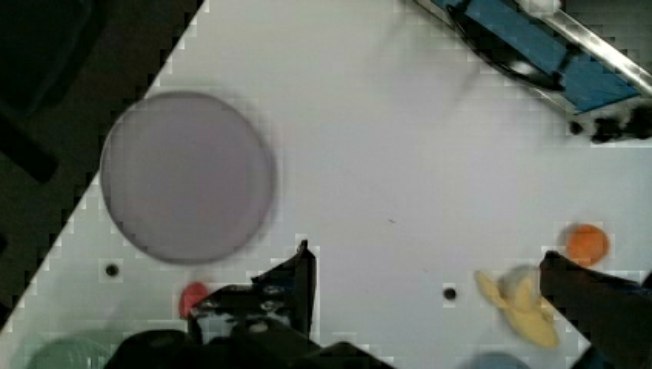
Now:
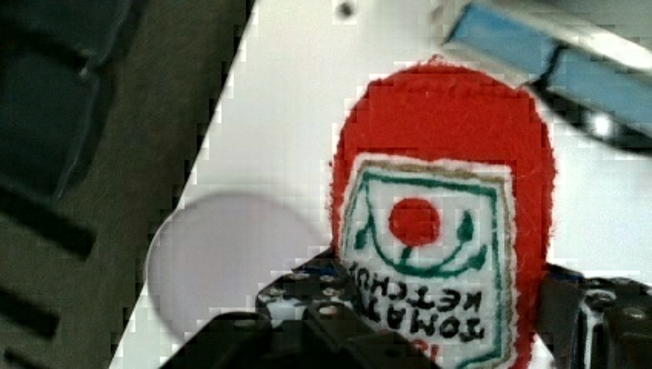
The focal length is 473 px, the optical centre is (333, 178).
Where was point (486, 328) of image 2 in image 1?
out of view
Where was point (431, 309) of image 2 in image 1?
out of view
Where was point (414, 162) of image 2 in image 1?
out of view
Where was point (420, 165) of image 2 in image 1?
out of view
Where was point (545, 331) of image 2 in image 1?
on the gripper
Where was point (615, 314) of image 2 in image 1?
on the gripper
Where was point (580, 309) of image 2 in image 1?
on the gripper
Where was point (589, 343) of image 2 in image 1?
on the gripper
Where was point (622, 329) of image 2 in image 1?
on the gripper
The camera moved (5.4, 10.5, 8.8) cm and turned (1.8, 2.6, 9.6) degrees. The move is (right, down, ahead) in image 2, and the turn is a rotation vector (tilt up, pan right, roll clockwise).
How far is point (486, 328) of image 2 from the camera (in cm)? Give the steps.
In image 1: out of view, so can't triangulate
Depth by eye ≈ 12.8 cm
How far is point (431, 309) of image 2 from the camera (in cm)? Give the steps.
In image 1: out of view, so can't triangulate
Depth by eye ≈ 12.7 cm
